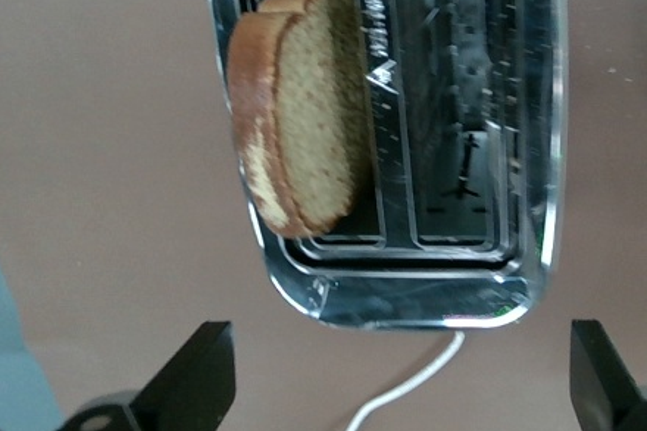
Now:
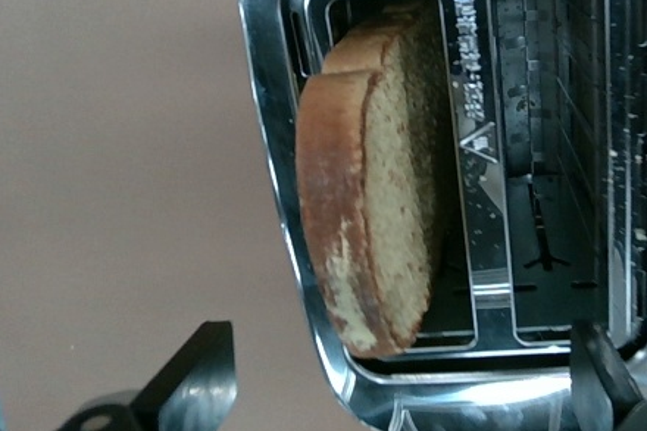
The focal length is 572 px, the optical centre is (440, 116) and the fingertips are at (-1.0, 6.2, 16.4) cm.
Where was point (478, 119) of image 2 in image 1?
[382, 58]
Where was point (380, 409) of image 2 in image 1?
[307, 294]
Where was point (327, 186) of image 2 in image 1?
[247, 91]
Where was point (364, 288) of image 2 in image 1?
[274, 172]
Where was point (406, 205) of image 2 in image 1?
[326, 124]
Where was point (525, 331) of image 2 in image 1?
[426, 239]
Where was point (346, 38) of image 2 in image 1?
out of view
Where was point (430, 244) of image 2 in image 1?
[354, 165]
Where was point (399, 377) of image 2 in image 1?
[322, 269]
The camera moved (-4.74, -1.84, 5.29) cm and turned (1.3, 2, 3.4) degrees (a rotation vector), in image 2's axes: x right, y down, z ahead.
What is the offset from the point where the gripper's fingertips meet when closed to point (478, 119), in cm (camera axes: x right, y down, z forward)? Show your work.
Same point in image 1: (382, 58)
Lens distortion: small
Corrected for the turn = (382, 58) rotated by (-1.3, -2, -3.4) degrees = (359, 75)
Parallax in x = 359 − 478 = -119 px
Pixels from centre = 359 − 440 = -81 px
Depth = (focal length × move right − pixels from centre × move ahead) / parallax = (572 × (-4.74) − (-81) × 5.29) / (-119) = (-2711.28 − (-428.49)) / (-119) = -2282.79 / (-119) = 19.2 cm
Right of the camera = (x − centre x) × depth / focal length = (478 − 440) × 19.2 / 572 = 1.3 cm
Down from the camera = (y − centre y) × depth / focal length = (119 − 116) × 19.2 / 572 = 0.1 cm
From the fingertips = (right, down, depth) − fingertips = (1.3, 0.1, 19.2) − (-1.0, 6.2, 16.4) = (2.3, -6.1, 2.8) cm
Between the fingers? no
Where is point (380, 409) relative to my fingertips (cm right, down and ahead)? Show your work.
Same point in image 1: (307, 294)
Lens distortion: small
Corrected for the turn = (307, 294) rotated by (-1.3, -2, -3.4) degrees = (296, 318)
Parallax in y = 318 − 409 = -91 px
Pixels from centre = 318 − 116 = 202 px
Depth = (focal length × move down − pixels from centre × move ahead) / parallax = (572 × (-1.84) − 202 × 5.29) / (-91) = (-1052.48 − 1068.58) / (-91) = -2121.06 / (-91) = 23.3 cm
Right of the camera ≈ -2.5 cm
Down from the camera ≈ 12.1 cm
From the fingertips = (right, down, depth) − fingertips = (-2.5, 12.1, 23.3) − (-1.0, 6.2, 16.4) = (-1.5, 5.9, 6.9) cm
Between the fingers? no
